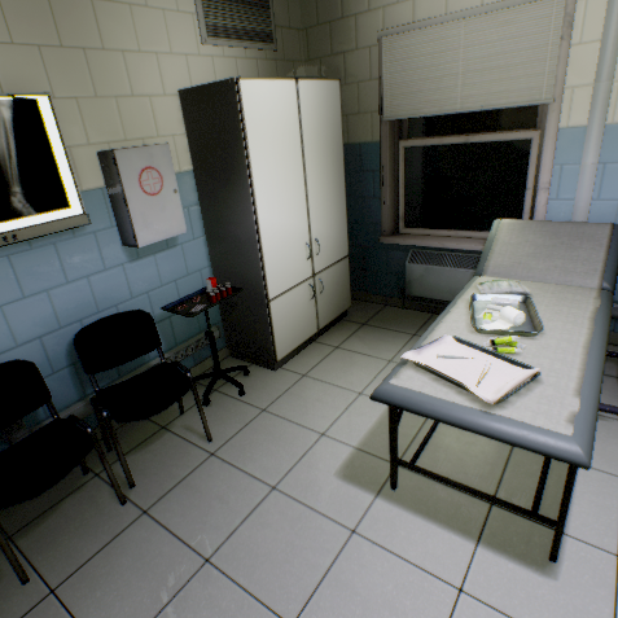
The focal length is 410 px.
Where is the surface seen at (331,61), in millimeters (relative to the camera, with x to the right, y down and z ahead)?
(187, -2226, 3740)

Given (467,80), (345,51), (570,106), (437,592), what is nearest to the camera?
(437,592)

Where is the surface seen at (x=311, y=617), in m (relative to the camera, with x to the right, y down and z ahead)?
(0.01, 1.25, 1.69)

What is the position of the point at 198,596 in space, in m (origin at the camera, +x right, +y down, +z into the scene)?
(-0.48, 1.25, 1.78)

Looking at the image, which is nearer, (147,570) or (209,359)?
(147,570)

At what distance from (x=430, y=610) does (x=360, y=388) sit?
1.54 m

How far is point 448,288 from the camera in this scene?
381 cm

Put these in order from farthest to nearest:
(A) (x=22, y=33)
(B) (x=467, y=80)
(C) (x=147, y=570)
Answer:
(B) (x=467, y=80)
(A) (x=22, y=33)
(C) (x=147, y=570)

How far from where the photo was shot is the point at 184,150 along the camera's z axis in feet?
9.71

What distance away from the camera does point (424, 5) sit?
10.4ft

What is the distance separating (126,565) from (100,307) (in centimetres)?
149

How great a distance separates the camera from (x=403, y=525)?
2.04m

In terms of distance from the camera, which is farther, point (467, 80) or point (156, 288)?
point (467, 80)

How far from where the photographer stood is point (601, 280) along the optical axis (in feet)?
8.68

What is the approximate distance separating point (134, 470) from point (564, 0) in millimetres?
3987

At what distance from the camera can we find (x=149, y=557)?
1.96 metres

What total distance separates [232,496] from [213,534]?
0.23m

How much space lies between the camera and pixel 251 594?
5.85 ft

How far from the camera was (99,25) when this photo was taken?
234 centimetres

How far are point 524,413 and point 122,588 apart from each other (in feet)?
6.18

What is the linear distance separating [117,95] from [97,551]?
101 inches

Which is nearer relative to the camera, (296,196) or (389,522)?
(389,522)

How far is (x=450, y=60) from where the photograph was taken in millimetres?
3176
